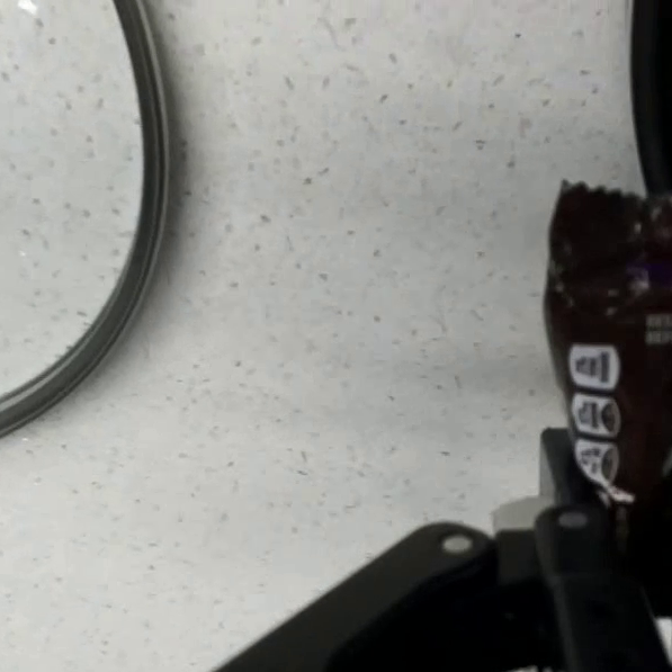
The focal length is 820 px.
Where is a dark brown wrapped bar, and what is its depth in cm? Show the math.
Position in the image: (642, 294)
Opposite edges: (642, 197), (648, 498)
Size in the image = √((648 − 642)² + (498 − 197)²) = 301 px
Physical size ≈ 5.0 cm
Distance = focal length × physical size / size in the image = 820 × 5.0 / 301 = 13.6 cm
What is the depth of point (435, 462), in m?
0.336
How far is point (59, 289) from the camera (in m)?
0.287
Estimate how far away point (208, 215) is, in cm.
27.4
